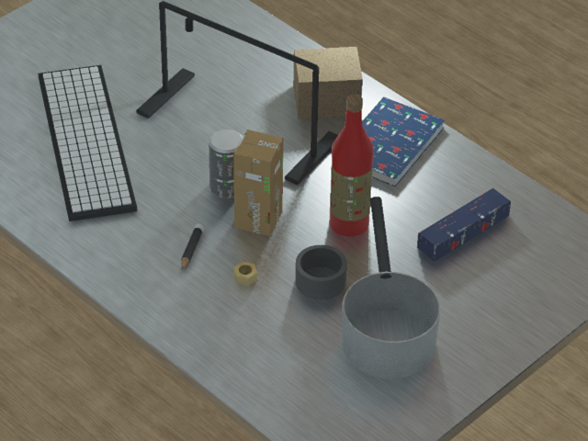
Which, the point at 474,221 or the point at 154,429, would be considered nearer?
the point at 474,221

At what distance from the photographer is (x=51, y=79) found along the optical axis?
388.4 centimetres

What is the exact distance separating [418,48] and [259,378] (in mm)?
2328

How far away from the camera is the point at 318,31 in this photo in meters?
5.540

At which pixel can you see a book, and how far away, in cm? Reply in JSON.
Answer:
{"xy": [398, 138], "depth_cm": 376.3}

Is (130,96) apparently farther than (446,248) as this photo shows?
Yes

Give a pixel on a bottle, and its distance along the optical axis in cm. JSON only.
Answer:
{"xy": [351, 174], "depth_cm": 348.2}

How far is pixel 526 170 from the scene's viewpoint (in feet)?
16.801

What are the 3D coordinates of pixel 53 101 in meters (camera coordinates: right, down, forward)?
(-0.478, -0.237, 3.834)

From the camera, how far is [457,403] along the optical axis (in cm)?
329.7

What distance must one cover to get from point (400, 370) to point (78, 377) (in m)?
1.432

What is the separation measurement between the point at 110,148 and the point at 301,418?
29.98 inches

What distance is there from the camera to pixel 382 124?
3.793m

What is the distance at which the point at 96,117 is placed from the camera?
380.1cm

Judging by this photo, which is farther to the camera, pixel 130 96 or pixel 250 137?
pixel 130 96

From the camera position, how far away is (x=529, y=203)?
12.016 feet

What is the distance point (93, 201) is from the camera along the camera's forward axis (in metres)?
3.625

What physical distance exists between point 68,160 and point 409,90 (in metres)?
1.828

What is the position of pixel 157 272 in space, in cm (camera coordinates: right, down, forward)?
(-24.9, 9.5, 351.6)
